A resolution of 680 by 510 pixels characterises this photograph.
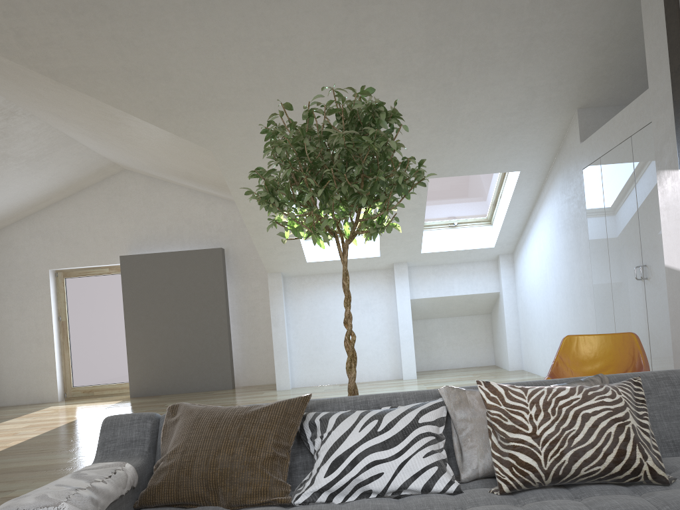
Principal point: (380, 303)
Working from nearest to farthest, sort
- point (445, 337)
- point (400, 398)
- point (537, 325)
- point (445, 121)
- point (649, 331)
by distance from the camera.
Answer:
point (400, 398) < point (649, 331) < point (445, 121) < point (537, 325) < point (445, 337)

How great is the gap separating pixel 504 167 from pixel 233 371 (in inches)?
211

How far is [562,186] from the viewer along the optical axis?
21.0 ft

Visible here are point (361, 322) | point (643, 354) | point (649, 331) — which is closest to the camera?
point (643, 354)

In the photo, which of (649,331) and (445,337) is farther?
(445,337)

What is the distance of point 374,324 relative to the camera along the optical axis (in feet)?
28.8

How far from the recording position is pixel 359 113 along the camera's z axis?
2435mm

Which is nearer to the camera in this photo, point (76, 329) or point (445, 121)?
point (445, 121)

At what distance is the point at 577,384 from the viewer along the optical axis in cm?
211

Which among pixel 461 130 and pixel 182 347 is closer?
pixel 461 130

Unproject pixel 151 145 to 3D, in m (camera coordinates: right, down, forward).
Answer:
(-2.61, -1.80, 6.69)

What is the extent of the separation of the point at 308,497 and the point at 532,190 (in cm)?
601

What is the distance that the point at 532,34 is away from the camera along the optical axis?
193 inches

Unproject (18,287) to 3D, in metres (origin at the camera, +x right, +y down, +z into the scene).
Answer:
(-5.89, -0.26, 9.57)

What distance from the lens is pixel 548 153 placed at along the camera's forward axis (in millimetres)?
6467

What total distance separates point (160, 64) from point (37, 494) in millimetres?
4212

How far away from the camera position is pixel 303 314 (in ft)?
28.8

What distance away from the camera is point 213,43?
472 centimetres

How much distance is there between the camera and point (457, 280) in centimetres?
882

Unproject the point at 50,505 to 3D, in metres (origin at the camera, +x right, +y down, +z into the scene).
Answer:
(-0.86, 0.53, 1.54)

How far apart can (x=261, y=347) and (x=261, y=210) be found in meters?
3.18

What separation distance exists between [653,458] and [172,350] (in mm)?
8537

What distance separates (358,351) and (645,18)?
5853 mm
